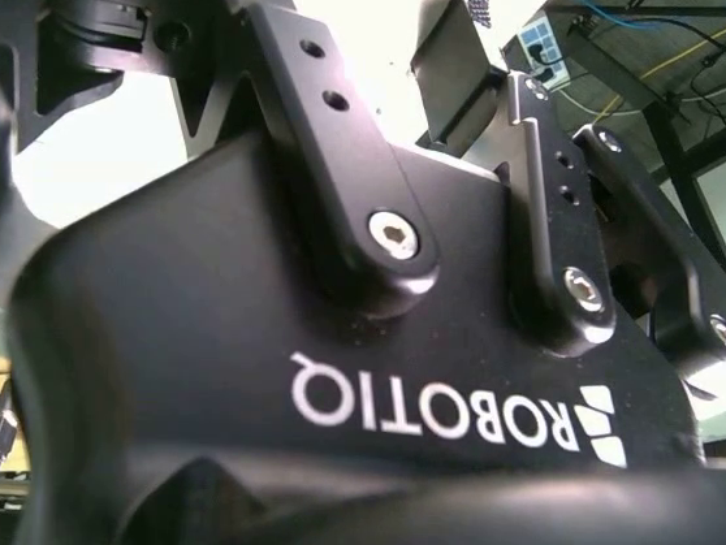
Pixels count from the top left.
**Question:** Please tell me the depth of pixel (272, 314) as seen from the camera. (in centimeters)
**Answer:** 6.8cm.

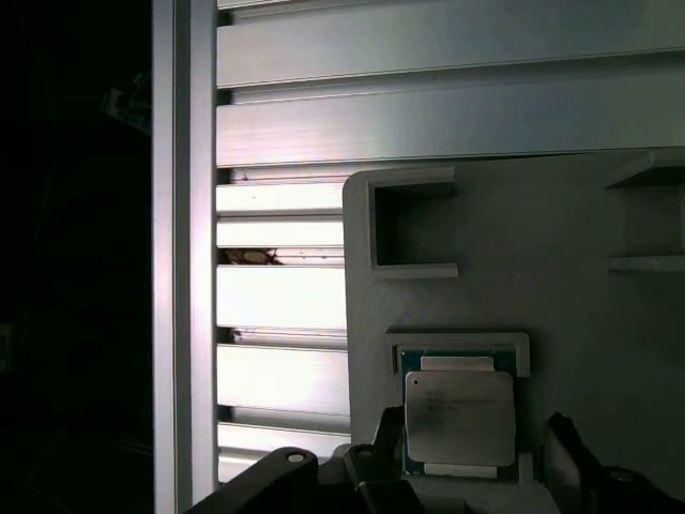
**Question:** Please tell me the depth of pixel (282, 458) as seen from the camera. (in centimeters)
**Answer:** 10.1cm.

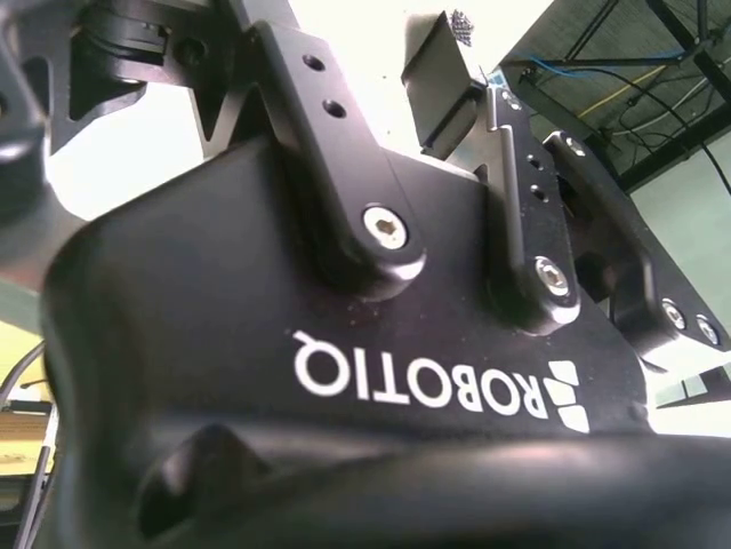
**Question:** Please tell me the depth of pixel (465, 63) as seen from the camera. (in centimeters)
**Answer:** 14.7cm.

